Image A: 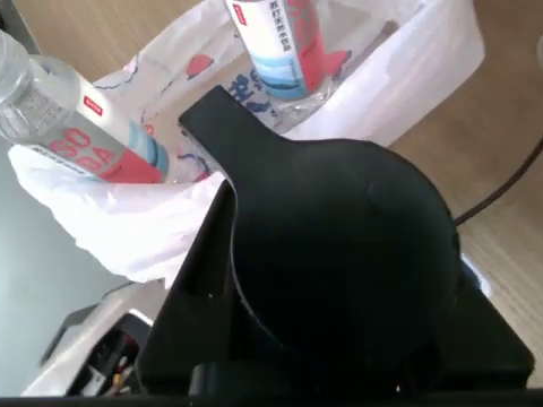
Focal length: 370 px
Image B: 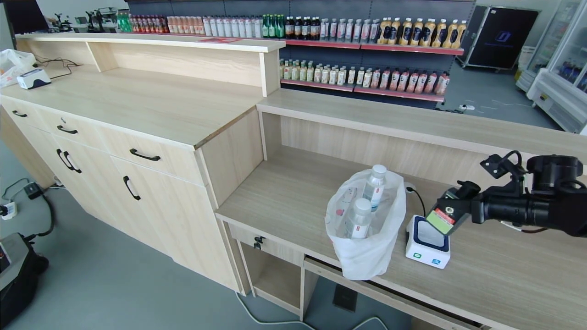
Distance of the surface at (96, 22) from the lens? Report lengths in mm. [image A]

Measured from the camera, the surface at (96, 22) is 417mm away.

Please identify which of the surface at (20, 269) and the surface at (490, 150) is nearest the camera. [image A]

Of the two, the surface at (20, 269) and the surface at (490, 150), the one nearest the camera is the surface at (490, 150).

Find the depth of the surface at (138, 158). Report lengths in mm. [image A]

The surface at (138, 158) lies at roughly 277mm from the camera.

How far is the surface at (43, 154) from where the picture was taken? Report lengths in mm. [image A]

The range from the camera to the surface at (43, 154) is 226mm.

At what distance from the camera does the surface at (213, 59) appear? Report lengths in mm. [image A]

The camera depth at the surface at (213, 59) is 340mm.

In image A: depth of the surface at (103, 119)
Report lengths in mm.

Seen from the camera, the surface at (103, 119) lies at a depth of 237mm.

